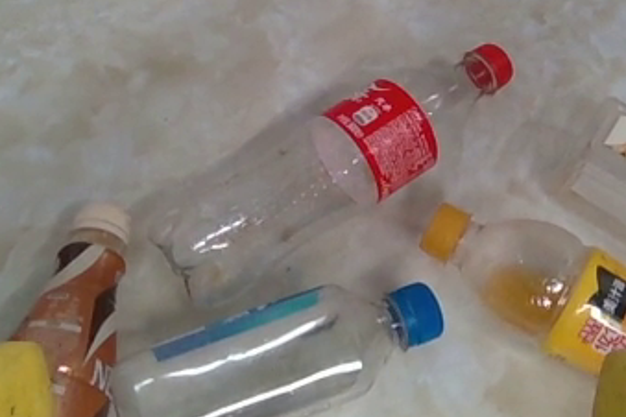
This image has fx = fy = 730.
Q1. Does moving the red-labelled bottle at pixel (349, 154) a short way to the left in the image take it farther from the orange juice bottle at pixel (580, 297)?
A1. yes

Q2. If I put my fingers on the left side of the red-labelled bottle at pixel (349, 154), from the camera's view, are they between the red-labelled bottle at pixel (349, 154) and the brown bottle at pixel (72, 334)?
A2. yes

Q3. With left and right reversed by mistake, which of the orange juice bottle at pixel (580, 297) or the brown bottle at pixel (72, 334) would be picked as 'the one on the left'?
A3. the orange juice bottle

